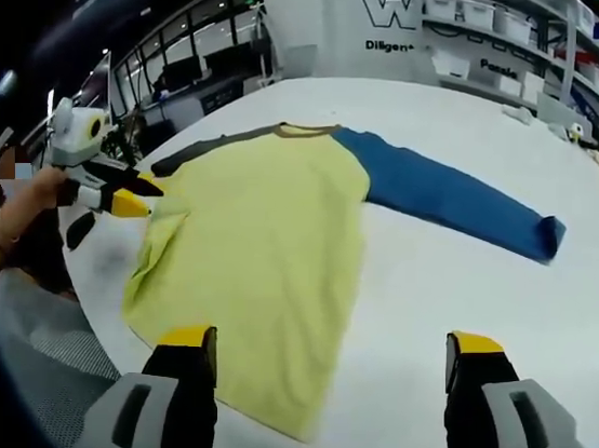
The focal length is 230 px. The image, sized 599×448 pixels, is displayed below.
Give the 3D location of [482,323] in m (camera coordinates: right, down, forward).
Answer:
(0.141, 0.079, 0.123)

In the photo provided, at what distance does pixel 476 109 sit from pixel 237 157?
73.2 cm

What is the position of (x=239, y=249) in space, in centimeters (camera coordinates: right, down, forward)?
(-6.0, 2.5, 22.2)

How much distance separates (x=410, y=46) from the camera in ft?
5.465

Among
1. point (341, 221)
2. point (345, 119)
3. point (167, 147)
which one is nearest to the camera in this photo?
point (341, 221)

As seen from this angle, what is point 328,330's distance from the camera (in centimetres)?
15.1

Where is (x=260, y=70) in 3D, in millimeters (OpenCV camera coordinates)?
(-512, -1770, 2189)

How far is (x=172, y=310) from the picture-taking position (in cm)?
18.1

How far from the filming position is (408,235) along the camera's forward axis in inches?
7.92

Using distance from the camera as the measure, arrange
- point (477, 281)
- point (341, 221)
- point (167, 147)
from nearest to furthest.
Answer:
point (477, 281) < point (341, 221) < point (167, 147)

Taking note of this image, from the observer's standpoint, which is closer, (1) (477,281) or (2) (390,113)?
(1) (477,281)

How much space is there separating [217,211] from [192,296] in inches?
4.64

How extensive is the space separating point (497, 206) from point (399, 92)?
1.986 feet

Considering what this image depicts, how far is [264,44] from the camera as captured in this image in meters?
1.906

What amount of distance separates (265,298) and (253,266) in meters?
0.037

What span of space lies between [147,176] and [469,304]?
1.309ft

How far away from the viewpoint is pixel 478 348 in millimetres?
65

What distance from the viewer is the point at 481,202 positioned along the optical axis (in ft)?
0.698

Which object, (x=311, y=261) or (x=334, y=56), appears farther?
(x=334, y=56)

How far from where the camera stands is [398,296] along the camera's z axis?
0.160 metres

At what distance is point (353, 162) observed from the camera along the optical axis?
29.8 centimetres

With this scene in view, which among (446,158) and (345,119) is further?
(345,119)

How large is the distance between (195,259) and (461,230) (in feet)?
0.918
